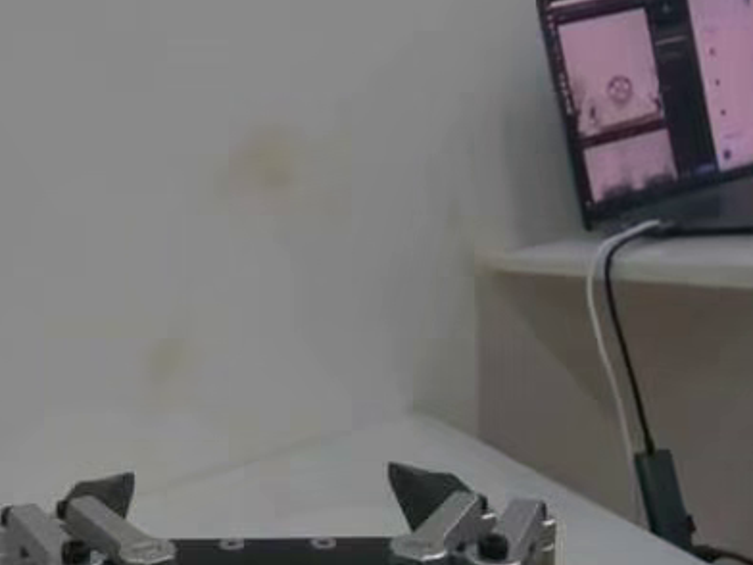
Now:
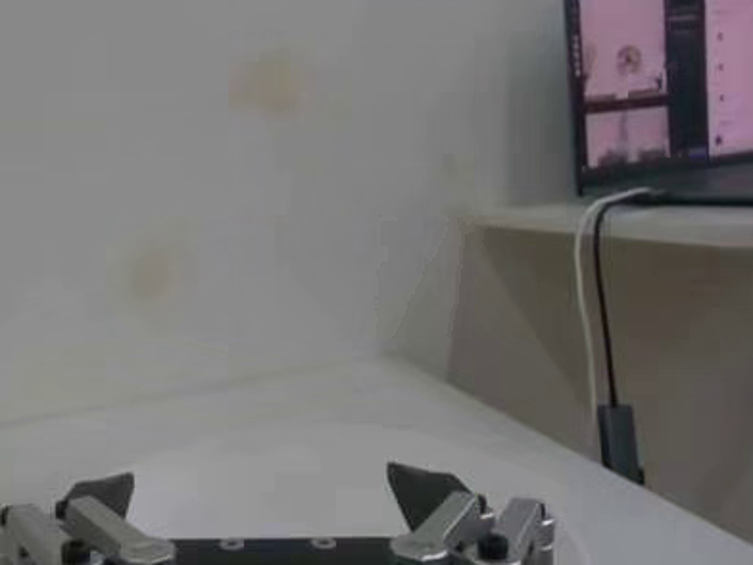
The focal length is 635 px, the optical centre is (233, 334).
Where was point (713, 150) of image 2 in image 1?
[723, 165]
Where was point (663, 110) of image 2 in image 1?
[663, 133]
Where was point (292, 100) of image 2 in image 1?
[287, 174]
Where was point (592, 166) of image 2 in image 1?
[597, 199]
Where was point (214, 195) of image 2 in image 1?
[220, 275]
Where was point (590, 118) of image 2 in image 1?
[588, 152]
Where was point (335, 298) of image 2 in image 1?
[353, 360]
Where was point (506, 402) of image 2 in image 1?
[544, 442]
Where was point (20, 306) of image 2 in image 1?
[43, 407]
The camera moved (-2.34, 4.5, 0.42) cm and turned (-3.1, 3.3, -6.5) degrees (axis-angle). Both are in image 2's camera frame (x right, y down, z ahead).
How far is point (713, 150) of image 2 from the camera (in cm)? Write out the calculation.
Match in image 1: (723, 165)
Lens distortion: too large to triangulate
Estimated depth ≈ 73.6 cm
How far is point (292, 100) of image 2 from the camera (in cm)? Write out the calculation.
Match in image 1: (287, 174)
Lens distortion: small
Without the rotation = (287, 174) rotated by (3.1, -3.3, 6.5) degrees = (271, 143)
Shift in y = 143 − 100 = 43 px
Pixels from centre = 143 − 334 = -191 px
Depth = (focal length × move down − pixels from centre × move ahead) / shift = (635 × 4.5 − (-191) × 0.42) / 43 = (2857.5 − (-80.22)) / 43 = 2937.72 / 43 = 68.3 cm
